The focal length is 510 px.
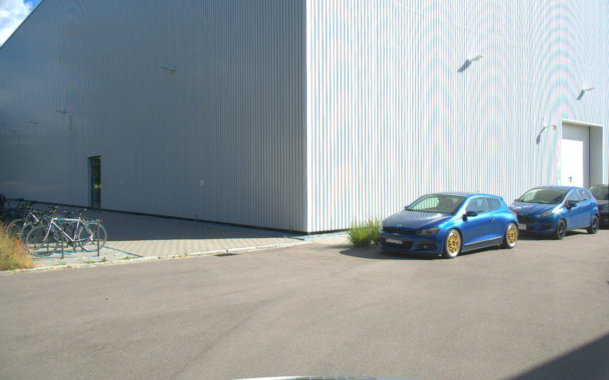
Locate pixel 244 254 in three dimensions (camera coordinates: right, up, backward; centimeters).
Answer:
(-154, -152, -1217)

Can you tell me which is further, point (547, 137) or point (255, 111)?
point (547, 137)

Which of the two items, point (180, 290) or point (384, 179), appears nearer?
point (180, 290)

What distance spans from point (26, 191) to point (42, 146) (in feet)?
30.0

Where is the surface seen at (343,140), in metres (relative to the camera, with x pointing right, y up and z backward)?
(1.04, 1.37, -15.64)

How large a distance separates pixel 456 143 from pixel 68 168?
2550cm

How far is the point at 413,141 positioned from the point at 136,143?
44.8 ft

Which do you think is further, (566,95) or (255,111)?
(566,95)

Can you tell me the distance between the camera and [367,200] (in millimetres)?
16323

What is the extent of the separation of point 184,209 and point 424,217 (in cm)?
1203

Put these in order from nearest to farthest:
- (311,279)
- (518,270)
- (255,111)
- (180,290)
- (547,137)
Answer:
(180,290) → (311,279) → (518,270) → (255,111) → (547,137)

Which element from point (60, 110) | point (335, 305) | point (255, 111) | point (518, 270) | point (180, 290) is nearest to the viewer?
point (335, 305)

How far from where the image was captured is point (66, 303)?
671 centimetres

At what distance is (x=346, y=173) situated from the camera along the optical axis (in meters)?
15.7

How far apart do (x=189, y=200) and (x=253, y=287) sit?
1331cm

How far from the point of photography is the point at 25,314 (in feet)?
20.1

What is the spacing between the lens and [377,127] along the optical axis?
1660cm

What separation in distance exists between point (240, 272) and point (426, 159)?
10.8 m

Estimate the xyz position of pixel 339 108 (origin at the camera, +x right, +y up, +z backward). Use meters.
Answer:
(0.92, 2.28, -15.56)

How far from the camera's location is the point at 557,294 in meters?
7.73

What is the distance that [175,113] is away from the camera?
21287 mm

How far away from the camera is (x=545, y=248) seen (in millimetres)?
12846

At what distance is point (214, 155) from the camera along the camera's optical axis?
61.7 ft
